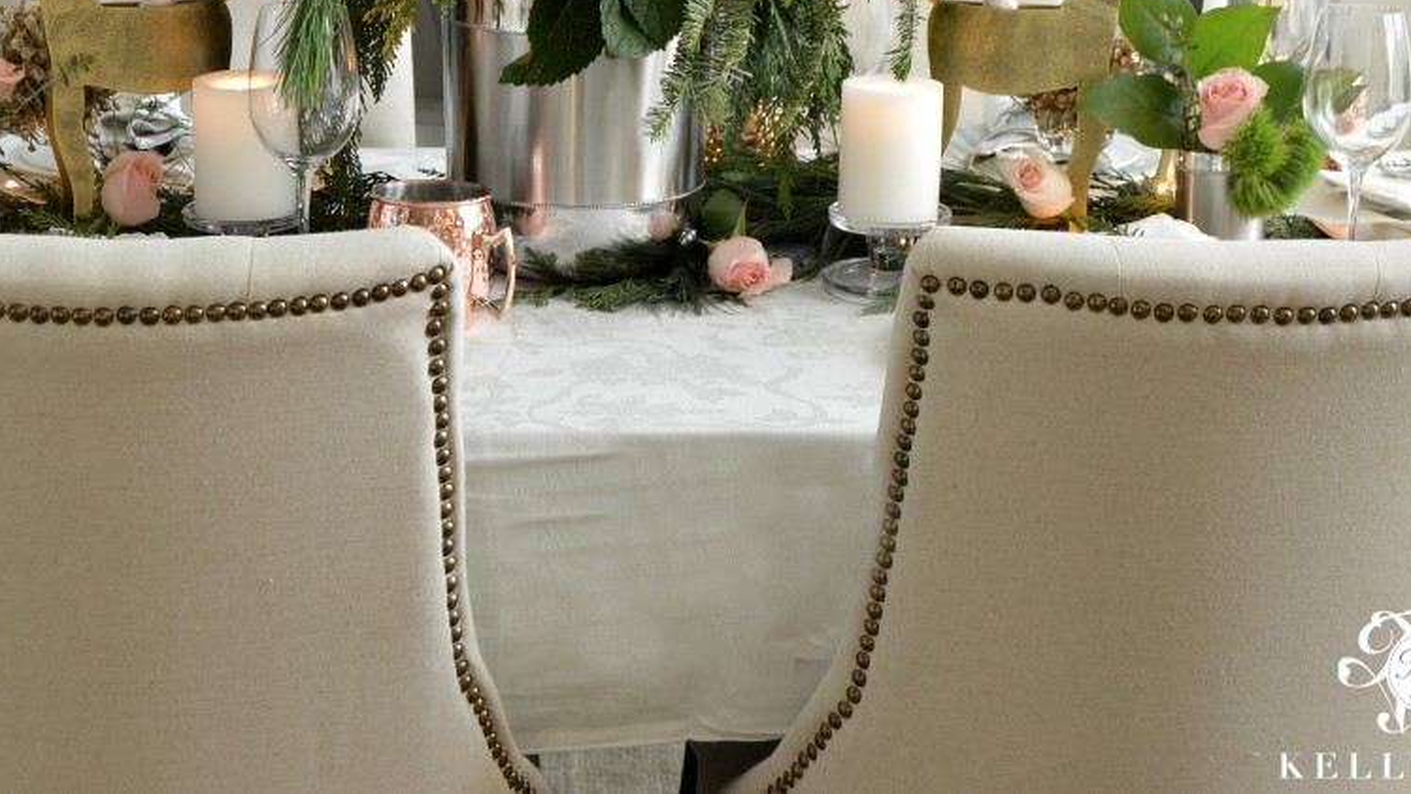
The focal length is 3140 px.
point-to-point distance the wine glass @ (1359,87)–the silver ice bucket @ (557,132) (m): 0.60
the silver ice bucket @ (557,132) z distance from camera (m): 2.38
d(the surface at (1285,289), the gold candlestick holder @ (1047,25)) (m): 0.65
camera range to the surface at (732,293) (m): 2.40
